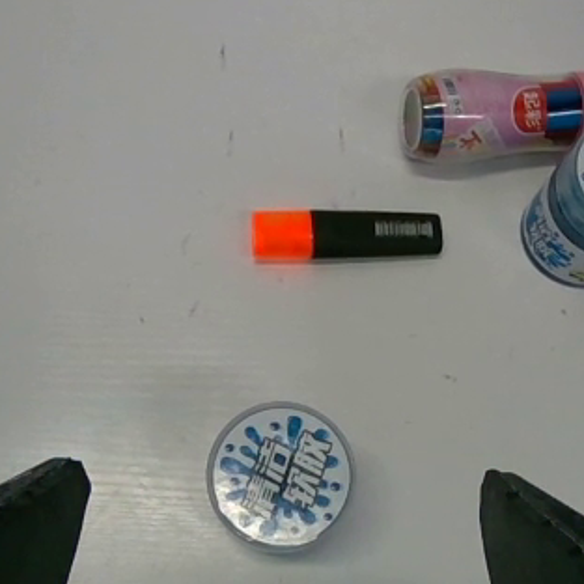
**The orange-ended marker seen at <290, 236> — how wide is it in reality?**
25 mm or so.

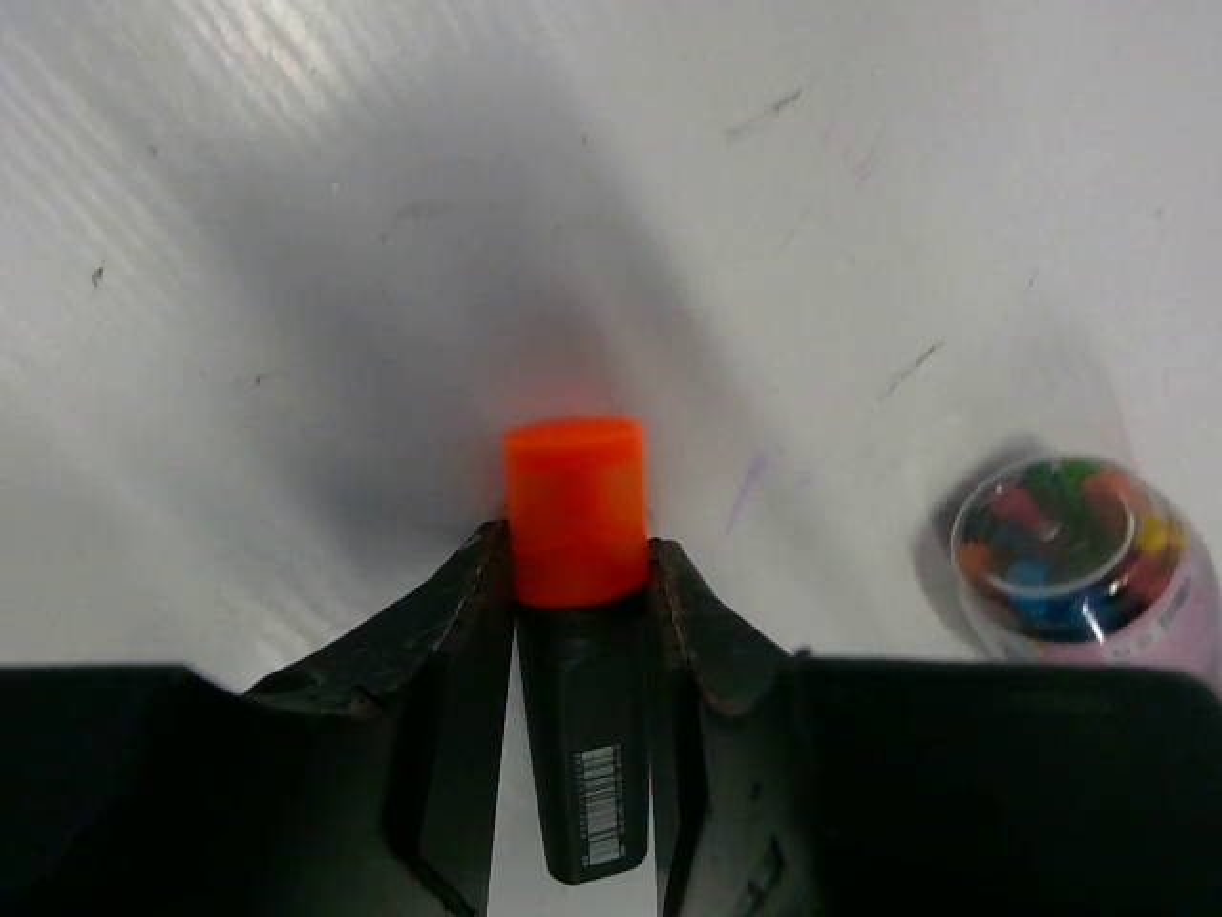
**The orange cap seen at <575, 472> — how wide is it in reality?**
25 mm or so.

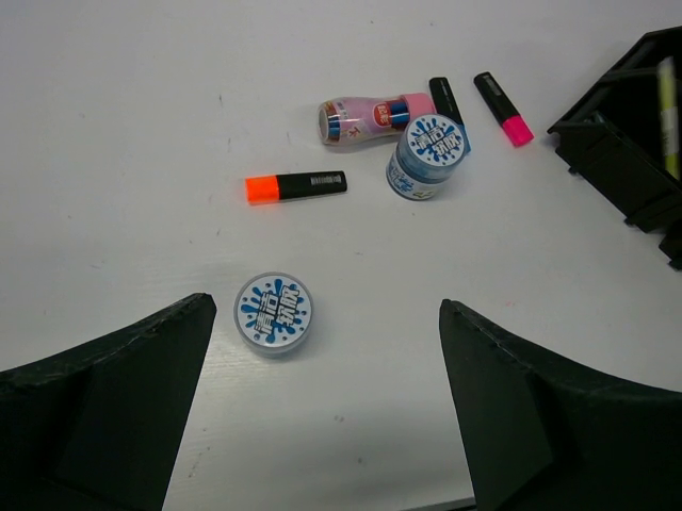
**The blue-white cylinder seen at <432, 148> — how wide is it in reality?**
61 mm or so.

